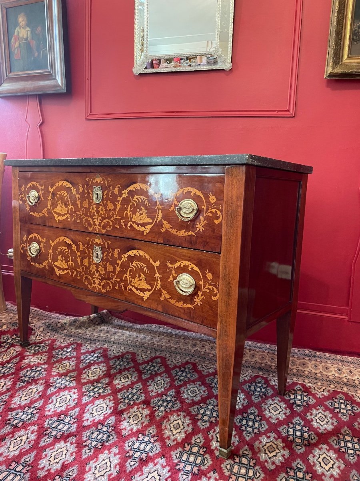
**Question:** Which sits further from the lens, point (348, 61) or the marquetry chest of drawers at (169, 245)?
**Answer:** Point (348, 61) lies farther out.

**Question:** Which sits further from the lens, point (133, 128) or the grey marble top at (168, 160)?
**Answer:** Point (133, 128) lies farther out.

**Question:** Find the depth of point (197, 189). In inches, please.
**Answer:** Roughly 57.7 in.

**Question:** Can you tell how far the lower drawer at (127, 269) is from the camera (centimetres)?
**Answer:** The camera is 170.0 cm from the lower drawer at (127, 269).

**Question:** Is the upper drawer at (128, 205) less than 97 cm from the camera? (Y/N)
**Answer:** N.

